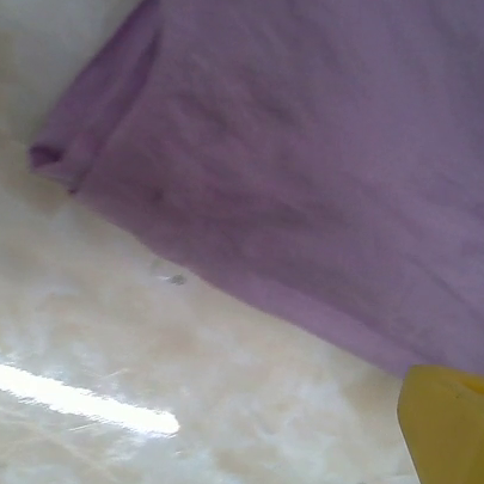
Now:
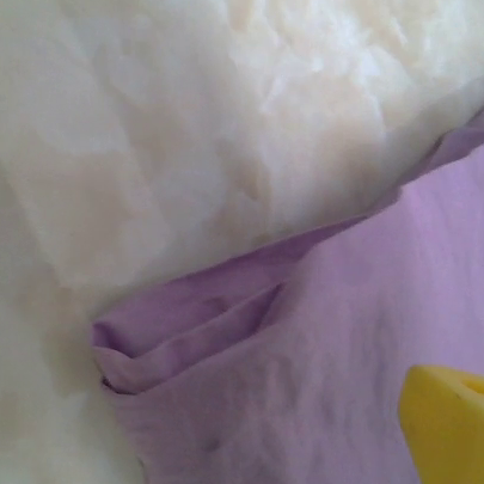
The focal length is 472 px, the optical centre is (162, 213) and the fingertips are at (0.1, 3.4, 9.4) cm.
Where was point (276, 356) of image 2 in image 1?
[172, 95]
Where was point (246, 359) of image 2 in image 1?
[144, 115]
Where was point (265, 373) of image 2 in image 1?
[170, 115]
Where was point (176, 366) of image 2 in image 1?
[95, 151]
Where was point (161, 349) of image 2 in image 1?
[78, 144]
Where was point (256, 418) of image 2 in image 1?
[185, 156]
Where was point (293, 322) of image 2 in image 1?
[168, 58]
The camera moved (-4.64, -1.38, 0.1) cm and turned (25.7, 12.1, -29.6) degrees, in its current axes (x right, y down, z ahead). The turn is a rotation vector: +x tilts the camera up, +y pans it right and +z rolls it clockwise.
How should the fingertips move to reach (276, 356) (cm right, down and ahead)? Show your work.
Match in image 1: (172, 95)
Lens distortion: small
Corrected for the turn = (172, 95) rotated by (-25.7, -12.1, 29.6) degrees = (77, 296)
Shift in x = 77 - 276 = -199 px
Pixels from centre = 77 - 162 = -85 px
Depth = (focal length × move right - pixels from centre × move ahead) / shift = (472 × (-4.64) - (-85) × 0.1) / (-199) = (-2190.08 - (-8.5)) / (-199) = -2181.58 / (-199) = 11.0 cm
Right of the camera = (x - centre x) × depth / focal length = (276 - 162) × 11.0 / 472 = 2.7 cm
Down from the camera = (y - centre y) × depth / focal length = (356 - 213) × 11.0 / 472 = 3.3 cm
From the fingertips = (right, down, depth) - fingertips = (2.7, 3.3, 11.0) - (0.1, 3.4, 9.4) = (2.6, -0.1, 1.6) cm
Between the fingers? no
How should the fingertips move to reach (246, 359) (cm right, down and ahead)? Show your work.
Match in image 1: (144, 115)
Lens distortion: small
Corrected for the turn = (144, 115) rotated by (-25.7, -12.1, 29.6) degrees = (42, 299)
Shift in x = 42 - 246 = -204 px
Pixels from centre = 42 - 162 = -120 px
Depth = (focal length × move right - pixels from centre × move ahead) / shift = (472 × (-4.64) - (-120) × 0.1) / (-204) = (-2190.08 - (-12)) / (-204) = -2178.08 / (-204) = 10.7 cm
Right of the camera = (x - centre x) × depth / focal length = (246 - 162) × 10.7 / 472 = 1.9 cm
Down from the camera = (y - centre y) × depth / focal length = (359 - 213) × 10.7 / 472 = 3.3 cm
From the fingertips = (right, down, depth) - fingertips = (1.9, 3.3, 10.7) - (0.1, 3.4, 9.4) = (1.8, -0.1, 1.3) cm
Between the fingers? maybe
